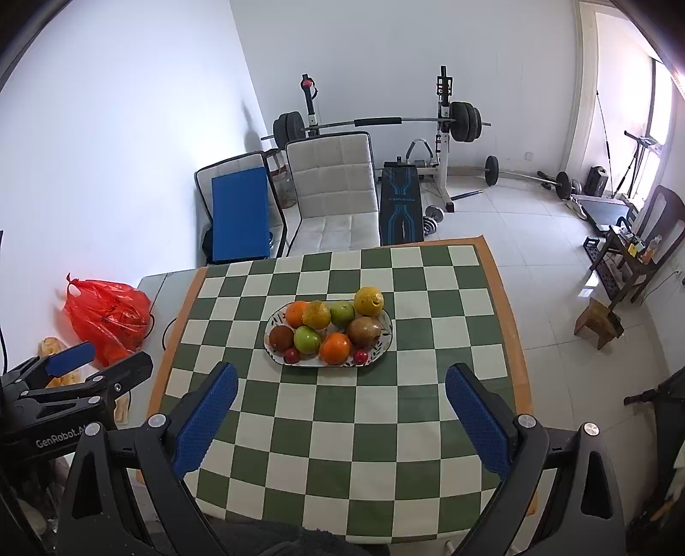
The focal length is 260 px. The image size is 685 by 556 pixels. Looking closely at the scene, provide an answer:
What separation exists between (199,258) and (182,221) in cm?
21.9

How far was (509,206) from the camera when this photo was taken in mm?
1822

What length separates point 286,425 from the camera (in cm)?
45.3

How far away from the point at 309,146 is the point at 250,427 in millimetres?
1105

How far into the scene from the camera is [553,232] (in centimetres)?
158.0

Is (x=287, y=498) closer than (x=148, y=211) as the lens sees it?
Yes

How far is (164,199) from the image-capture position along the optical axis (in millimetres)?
928

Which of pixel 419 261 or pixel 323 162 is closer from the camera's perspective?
pixel 419 261

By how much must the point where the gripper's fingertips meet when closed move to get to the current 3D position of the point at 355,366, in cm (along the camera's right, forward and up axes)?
(3.0, 38.0, -11.5)

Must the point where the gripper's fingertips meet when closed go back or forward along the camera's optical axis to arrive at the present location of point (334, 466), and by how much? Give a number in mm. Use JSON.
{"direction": "forward", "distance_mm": 266}

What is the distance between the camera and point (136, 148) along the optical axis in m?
0.701

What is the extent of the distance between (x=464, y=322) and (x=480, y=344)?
6.4 centimetres

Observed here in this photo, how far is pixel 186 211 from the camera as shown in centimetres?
109.2

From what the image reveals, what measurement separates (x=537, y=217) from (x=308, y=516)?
7.915ft

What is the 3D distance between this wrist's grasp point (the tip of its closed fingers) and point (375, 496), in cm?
39.2

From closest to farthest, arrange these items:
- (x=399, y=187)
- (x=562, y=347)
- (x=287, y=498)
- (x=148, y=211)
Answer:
1. (x=287, y=498)
2. (x=148, y=211)
3. (x=562, y=347)
4. (x=399, y=187)

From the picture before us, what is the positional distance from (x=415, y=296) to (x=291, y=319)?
282mm

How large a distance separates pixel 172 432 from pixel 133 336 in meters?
0.753

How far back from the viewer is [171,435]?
61 millimetres

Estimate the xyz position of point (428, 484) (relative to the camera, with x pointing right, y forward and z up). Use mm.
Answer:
(153, 346, -336)

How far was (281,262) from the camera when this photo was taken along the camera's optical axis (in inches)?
28.36

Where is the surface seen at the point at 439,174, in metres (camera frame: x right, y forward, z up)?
(0.827, 1.932, 0.963)

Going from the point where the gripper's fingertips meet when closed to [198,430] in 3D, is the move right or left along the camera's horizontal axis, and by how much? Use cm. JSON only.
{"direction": "left", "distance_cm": 5.1}

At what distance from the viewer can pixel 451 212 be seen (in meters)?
1.843

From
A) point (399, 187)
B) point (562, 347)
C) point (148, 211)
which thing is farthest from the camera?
point (399, 187)

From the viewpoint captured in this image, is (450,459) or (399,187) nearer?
(450,459)

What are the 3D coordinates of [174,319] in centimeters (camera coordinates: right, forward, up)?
(-48.8, 66.2, -8.6)
